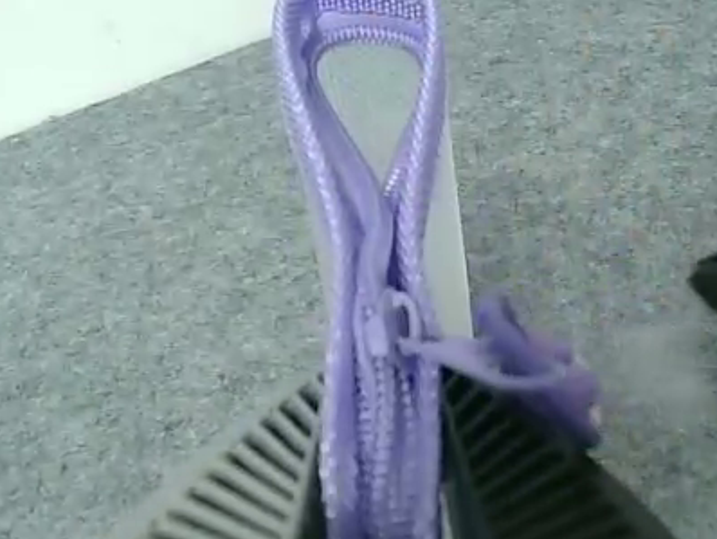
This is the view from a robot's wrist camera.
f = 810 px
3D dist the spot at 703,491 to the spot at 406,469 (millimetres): 229
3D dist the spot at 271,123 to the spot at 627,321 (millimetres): 221
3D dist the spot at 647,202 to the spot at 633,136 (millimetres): 46
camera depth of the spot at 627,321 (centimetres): 34
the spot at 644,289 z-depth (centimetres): 35
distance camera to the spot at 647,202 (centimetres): 38
